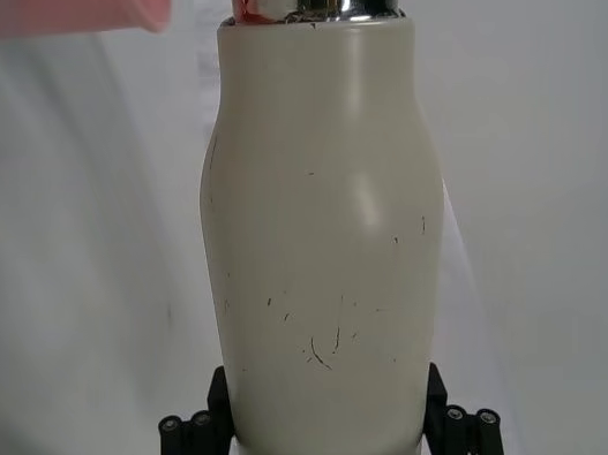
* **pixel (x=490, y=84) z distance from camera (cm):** 66.4
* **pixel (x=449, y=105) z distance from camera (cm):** 66.9
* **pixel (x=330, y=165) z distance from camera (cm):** 10.1
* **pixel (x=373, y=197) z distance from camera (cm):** 10.4
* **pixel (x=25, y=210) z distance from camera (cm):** 19.5
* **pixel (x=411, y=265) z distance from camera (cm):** 11.5
